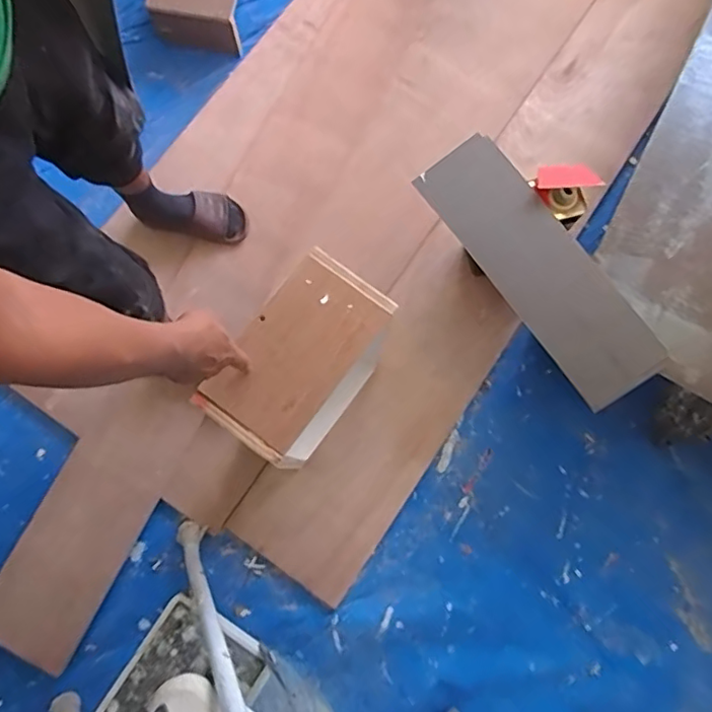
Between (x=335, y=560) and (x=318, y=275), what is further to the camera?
(x=335, y=560)

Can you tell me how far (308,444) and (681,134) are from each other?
35.81 inches

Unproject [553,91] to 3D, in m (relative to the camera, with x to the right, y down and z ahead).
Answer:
(0.469, -0.628, 1.363)

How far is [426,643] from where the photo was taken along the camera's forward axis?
1.117 m

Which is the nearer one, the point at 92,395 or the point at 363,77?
the point at 92,395

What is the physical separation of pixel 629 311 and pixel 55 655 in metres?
1.237

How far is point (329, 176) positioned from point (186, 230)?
35.0 cm

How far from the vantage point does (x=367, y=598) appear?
1.135 meters

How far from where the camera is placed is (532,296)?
3.312ft

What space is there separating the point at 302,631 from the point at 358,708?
175 millimetres

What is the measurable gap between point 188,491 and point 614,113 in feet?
4.113

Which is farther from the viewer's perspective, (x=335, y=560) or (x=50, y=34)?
(x=335, y=560)

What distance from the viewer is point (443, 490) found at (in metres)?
1.184

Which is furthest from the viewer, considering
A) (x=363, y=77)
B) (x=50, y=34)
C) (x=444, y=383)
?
(x=363, y=77)

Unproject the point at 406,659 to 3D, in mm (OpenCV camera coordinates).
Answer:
(97, 588, 1109)

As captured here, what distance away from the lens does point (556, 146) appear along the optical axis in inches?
52.05

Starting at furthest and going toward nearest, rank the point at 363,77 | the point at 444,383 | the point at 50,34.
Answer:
the point at 363,77 → the point at 444,383 → the point at 50,34

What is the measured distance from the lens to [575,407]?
3.968 feet

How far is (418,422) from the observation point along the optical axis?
4.007 feet

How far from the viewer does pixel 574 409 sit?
1.208 meters

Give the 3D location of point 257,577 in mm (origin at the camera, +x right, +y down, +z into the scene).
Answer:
(-198, 445, 1151)

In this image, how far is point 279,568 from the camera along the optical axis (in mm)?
1141

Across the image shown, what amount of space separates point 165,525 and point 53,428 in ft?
1.058
